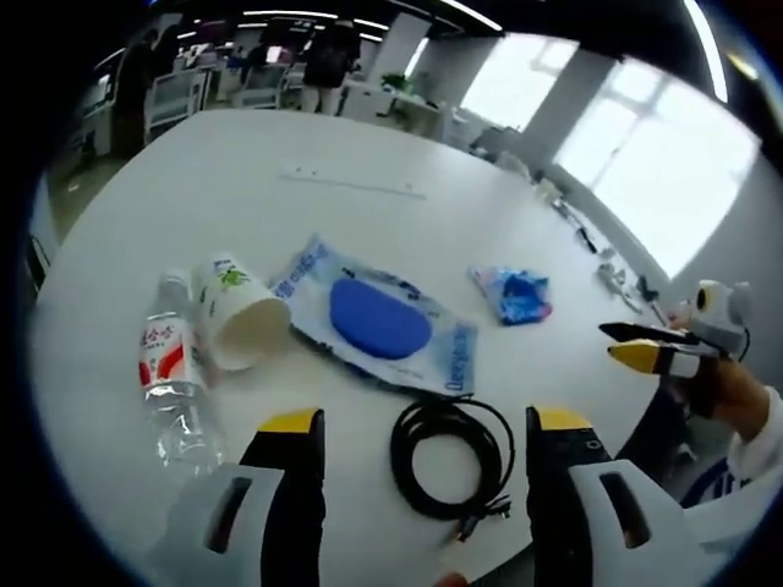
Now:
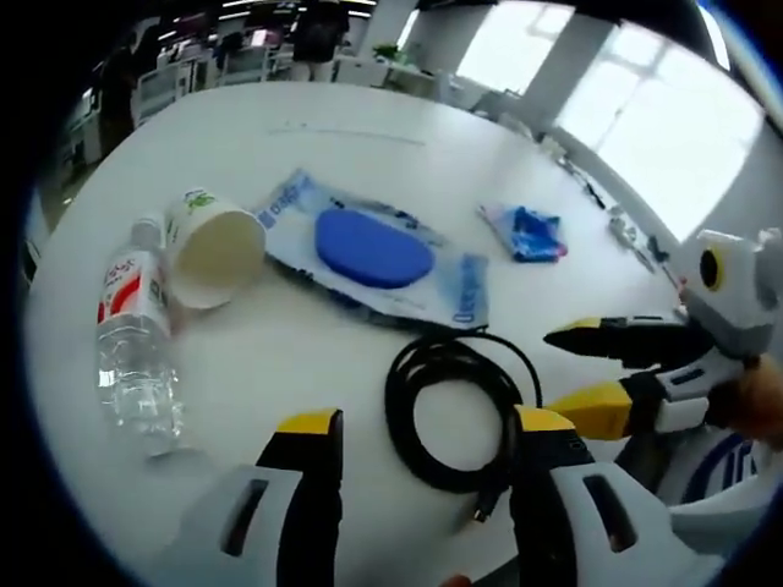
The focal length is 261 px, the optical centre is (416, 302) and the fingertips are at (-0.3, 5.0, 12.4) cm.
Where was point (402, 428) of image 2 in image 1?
[404, 472]
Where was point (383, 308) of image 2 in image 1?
[389, 378]
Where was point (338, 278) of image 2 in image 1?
[351, 349]
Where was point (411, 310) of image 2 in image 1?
[411, 379]
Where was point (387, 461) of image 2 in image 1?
[391, 496]
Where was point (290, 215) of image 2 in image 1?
[307, 284]
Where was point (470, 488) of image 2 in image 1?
[454, 516]
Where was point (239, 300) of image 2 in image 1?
[265, 363]
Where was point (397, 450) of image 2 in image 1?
[400, 490]
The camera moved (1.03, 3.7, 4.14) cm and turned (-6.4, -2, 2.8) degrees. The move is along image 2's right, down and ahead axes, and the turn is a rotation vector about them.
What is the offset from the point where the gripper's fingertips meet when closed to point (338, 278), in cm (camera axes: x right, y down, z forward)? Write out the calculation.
Same point in image 1: (351, 349)
Lens distortion: too large to triangulate
Estimated depth ≈ 18.6 cm
Right of the camera ≈ -5.8 cm
Down from the camera ≈ -1.8 cm
From the fingertips = (right, down, depth) - fingertips = (-5.8, -1.8, 18.6) - (-0.3, 5.0, 12.4) = (-5.5, -6.8, 6.2) cm
Would closing now pinch that exact spot? no
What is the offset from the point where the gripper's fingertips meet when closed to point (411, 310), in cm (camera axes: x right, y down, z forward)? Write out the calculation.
Same point in image 1: (411, 379)
Lens distortion: too large to triangulate
Estimated depth ≈ 18.7 cm
Right of the camera = (x - centre x) · depth / focal length = (411 - 416) · 18.7 / 261 = -0.4 cm
Down from the camera = (y - centre y) · depth / focal length = (310 - 302) · 18.7 / 261 = 0.6 cm
From the fingertips = (right, down, depth) - fingertips = (-0.4, 0.6, 18.7) - (-0.3, 5.0, 12.4) = (-0.1, -4.4, 6.3) cm
Would closing now pinch that exact spot? no
